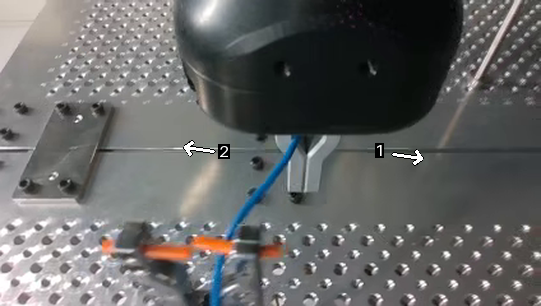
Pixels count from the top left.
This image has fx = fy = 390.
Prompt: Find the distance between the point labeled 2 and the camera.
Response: 0.318m

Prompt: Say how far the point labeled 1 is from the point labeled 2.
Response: 0.190m

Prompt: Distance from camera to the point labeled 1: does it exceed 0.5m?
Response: No

